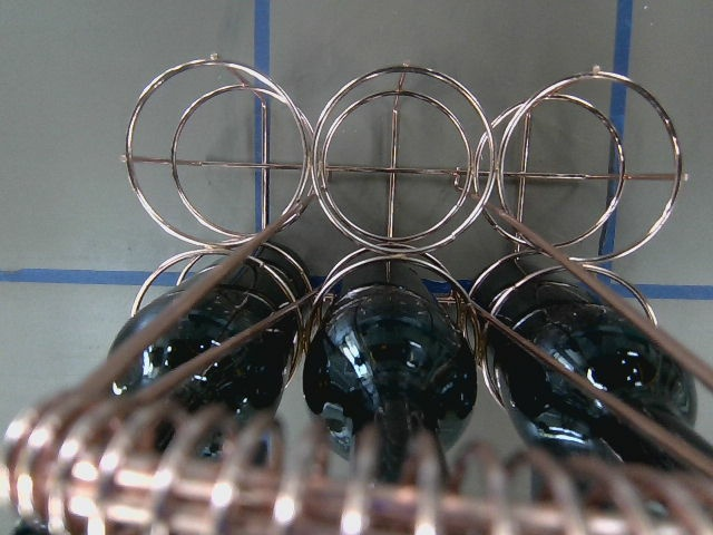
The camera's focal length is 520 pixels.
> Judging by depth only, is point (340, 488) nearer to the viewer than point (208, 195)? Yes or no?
yes
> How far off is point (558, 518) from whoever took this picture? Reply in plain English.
Roughly 0.118 m.
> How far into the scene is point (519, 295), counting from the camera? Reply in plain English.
The camera is 0.270 m from point (519, 295).
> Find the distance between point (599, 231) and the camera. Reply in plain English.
0.355 m or so.
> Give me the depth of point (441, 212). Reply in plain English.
It's about 0.355 m away.
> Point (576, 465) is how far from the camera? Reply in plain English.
Roughly 0.132 m from the viewpoint.
